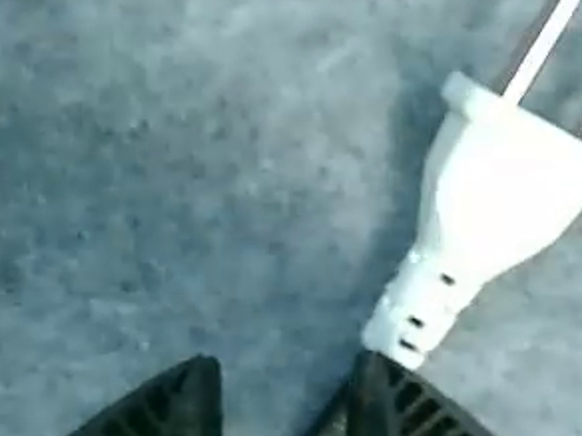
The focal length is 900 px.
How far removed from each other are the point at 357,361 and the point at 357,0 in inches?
1.99

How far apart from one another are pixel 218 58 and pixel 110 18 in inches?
0.66

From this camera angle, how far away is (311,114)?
12.7 cm

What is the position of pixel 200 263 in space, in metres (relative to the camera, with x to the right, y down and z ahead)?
(-0.013, 0.007, 0.132)

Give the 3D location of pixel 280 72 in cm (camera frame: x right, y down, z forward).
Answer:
(-0.2, -2.1, 12.7)

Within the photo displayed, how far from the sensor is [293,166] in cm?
12.8

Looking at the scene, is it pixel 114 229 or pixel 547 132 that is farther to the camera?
pixel 114 229

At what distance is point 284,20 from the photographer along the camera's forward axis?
0.415ft

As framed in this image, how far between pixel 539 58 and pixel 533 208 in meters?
0.022

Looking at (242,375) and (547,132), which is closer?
(547,132)

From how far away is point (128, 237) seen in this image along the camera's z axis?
0.435 feet

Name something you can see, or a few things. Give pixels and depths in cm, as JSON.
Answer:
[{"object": "white two-prong plug", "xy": [503, 192], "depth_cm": 11.4}]

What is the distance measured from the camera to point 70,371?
0.136 meters

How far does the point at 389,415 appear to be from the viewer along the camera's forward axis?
109mm

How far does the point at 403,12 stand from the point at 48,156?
5.5 centimetres

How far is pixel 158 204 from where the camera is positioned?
0.132 m

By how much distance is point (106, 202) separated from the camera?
132mm
